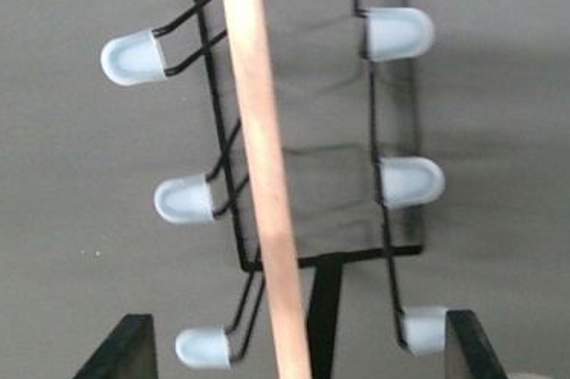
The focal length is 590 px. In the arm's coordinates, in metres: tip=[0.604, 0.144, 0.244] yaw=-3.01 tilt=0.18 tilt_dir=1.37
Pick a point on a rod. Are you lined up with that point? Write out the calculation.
Rod: at (262, 176)
Going straight down, the gripper lands at: (345, 133)
Offset right in the image ≈ -0.022 m
Offset up in the image ≈ 0.030 m (measured parallel to the ground, though from here the point appears below the landing spot)
Image right, in the arm's axes = (cos(yaw), sin(yaw)) = (cos(-3.01), sin(-3.01)) = (-0.991, -0.131)
Image up, in the arm's axes = (-sin(yaw), cos(yaw)) = (0.131, -0.991)
Move = offset right × image right + offset up × image up = -0.022 × (-0.991, -0.131) + 0.030 × (0.131, -0.991) = (0.026, -0.027) m
New position = tip + move = (0.604, 0.144) + (0.026, -0.027) = (0.630, 0.117) m
Distance to move = √(0.026² + (-0.027)²) = 0.037 m
Lined up (within 0.02 m)? 0.037 ≥ 0.02, so no
